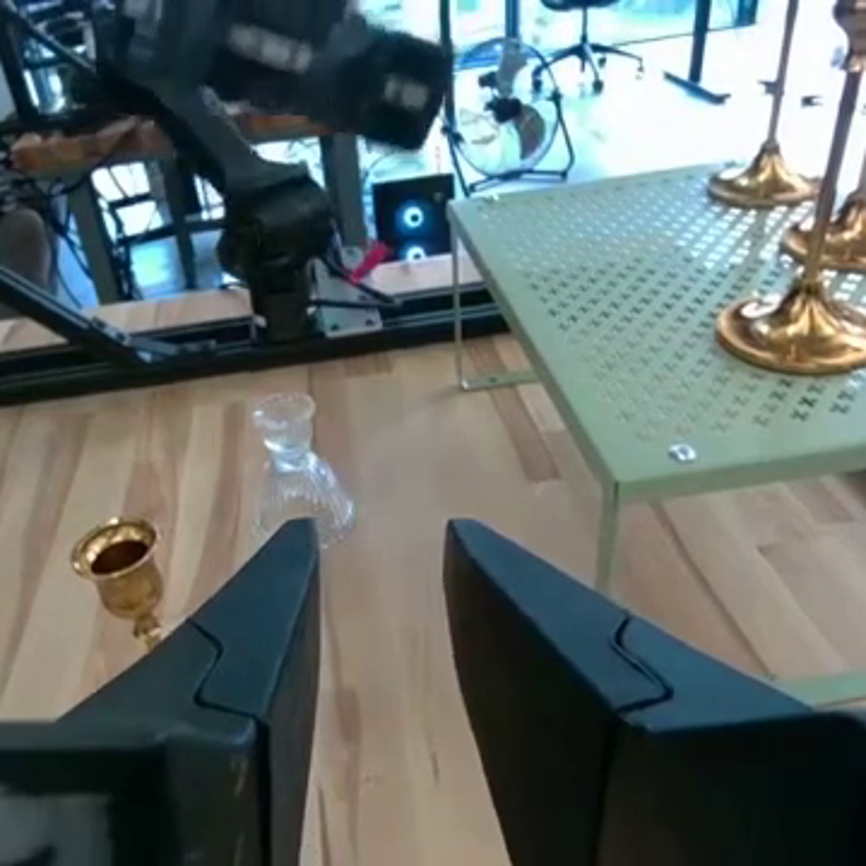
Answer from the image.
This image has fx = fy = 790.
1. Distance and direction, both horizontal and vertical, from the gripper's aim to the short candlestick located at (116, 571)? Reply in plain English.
Shift it 8.4 centimeters left and 8.9 centimeters down.
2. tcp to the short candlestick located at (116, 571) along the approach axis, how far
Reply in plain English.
Around 14.5 centimeters forward.
